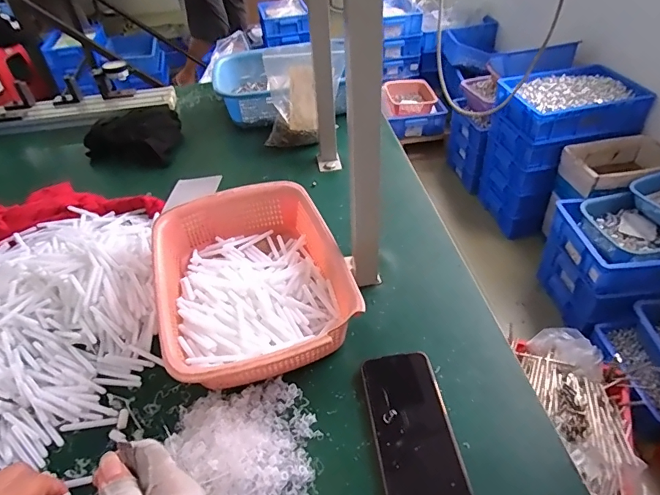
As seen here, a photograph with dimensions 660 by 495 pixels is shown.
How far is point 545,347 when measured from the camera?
113.9cm

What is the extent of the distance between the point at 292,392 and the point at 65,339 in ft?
0.961

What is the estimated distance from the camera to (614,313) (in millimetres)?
1217

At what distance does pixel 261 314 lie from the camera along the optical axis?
51.2 cm

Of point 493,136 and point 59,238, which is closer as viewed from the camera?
point 59,238

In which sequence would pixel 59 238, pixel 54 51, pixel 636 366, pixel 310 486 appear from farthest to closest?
1. pixel 54 51
2. pixel 636 366
3. pixel 59 238
4. pixel 310 486

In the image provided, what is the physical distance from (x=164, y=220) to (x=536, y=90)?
1.340m

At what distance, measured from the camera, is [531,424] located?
1.427 ft

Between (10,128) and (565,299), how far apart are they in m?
1.490

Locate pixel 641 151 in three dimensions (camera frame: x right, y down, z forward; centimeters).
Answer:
(99.7, -30.8, 142.4)

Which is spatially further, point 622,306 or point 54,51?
point 54,51

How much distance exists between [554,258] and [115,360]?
4.169ft

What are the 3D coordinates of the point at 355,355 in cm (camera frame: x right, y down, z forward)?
(2.9, 12.4, 51.4)

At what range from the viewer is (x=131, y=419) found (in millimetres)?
470

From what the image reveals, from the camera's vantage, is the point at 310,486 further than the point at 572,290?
No

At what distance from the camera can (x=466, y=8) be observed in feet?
7.068

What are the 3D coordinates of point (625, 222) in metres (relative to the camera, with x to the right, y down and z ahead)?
(0.847, -0.073, 1.277)

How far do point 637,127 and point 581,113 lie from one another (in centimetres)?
20.7

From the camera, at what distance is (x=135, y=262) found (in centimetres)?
60.6

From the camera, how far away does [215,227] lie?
0.645 meters

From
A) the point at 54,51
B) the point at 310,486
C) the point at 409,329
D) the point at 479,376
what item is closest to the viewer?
the point at 310,486

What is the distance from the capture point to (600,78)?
1490 millimetres

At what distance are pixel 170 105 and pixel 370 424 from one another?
821mm
